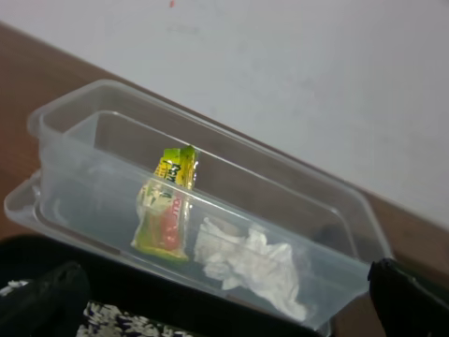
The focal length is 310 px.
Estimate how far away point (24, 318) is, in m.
0.067
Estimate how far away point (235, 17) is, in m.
0.527
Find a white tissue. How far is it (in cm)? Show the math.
Pixel: (250, 263)
Opposite edges: (196, 240), (297, 282)
Apparent size = sqrt((297 - 196)**2 + (282 - 240)**2) = 109 px
True size ~ 9.7 cm
Distance = focal length * true size / apparent size = 310 * 9.7 / 109 = 27.6 cm
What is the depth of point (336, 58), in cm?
53.8
